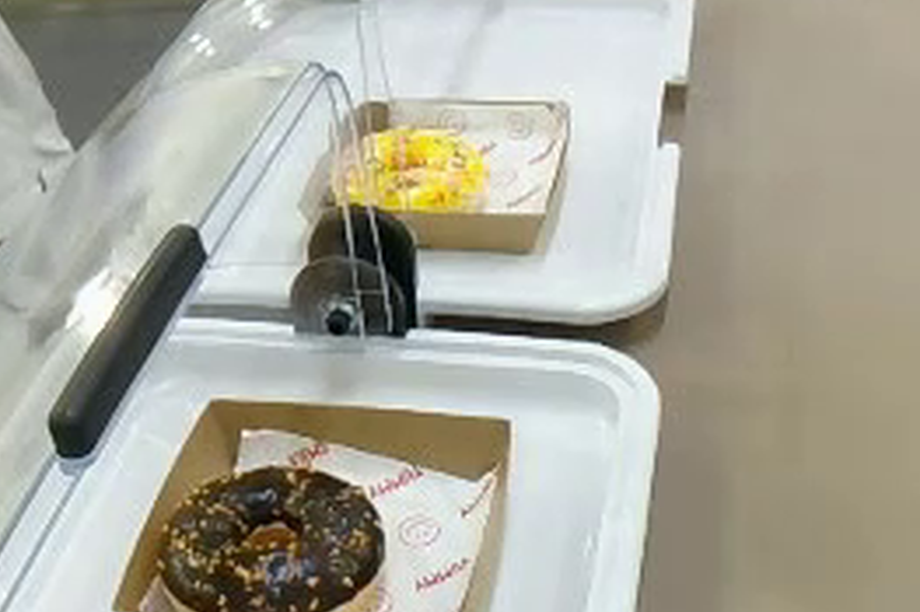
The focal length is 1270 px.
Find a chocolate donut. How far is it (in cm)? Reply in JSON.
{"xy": [267, 550], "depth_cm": 51.1}
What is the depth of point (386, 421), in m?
0.563
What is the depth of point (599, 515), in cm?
54.5
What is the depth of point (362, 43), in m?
0.554
